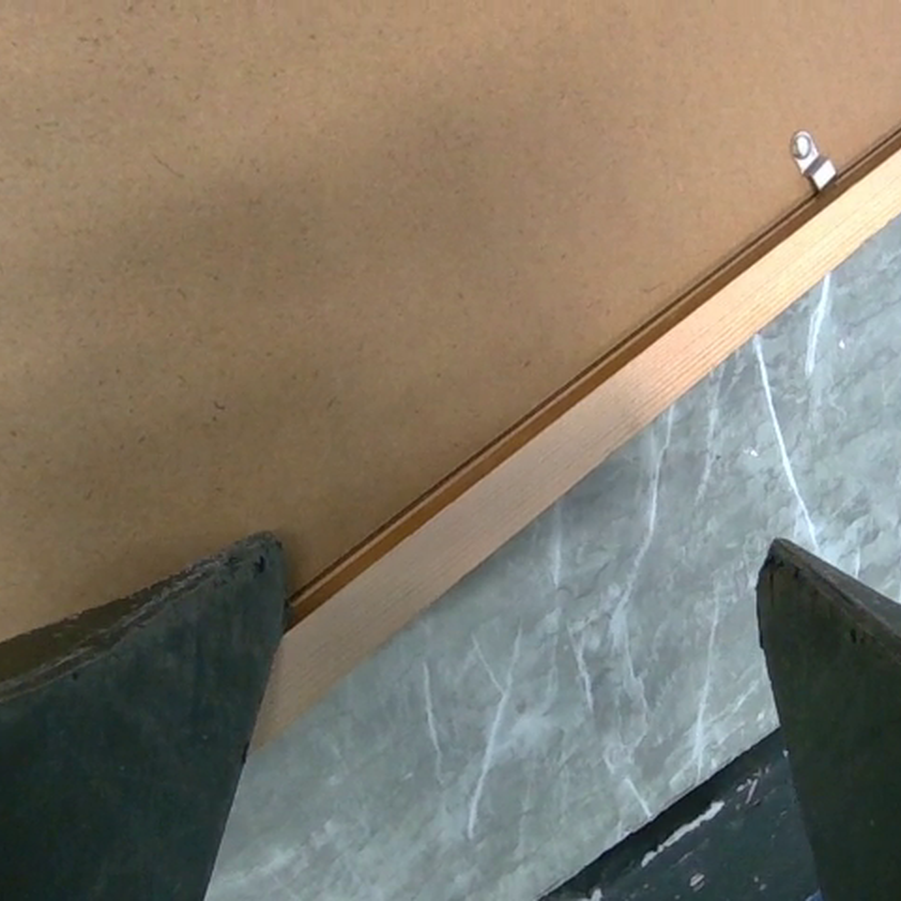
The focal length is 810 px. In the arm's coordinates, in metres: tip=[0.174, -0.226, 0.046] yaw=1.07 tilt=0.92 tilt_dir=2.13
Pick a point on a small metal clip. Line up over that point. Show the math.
Small metal clip: at (815, 167)
Spot straight below the gripper: (466, 529)
Error right in the image ≈ 0.100 m
Error up in the image ≈ 0.084 m
Image right, in the arm's axes = (cos(yaw), sin(yaw)) = (cos(1.07), sin(1.07)) = (0.480, 0.877)
Image up, in the arm's axes = (-sin(yaw), cos(yaw)) = (-0.877, 0.480)
Move = error right × image right + error up × image up = 0.100 × (0.480, 0.877) + 0.084 × (-0.877, 0.480) = (-0.026, 0.128) m
Target = tip + move = (0.174, -0.226) + (-0.026, 0.128) = (0.148, -0.098) m
Length of the move = √((-0.026)² + 0.128²) = 0.131 m
Lined up before the move (within 0.02 m)? 0.131 ≥ 0.02, so no
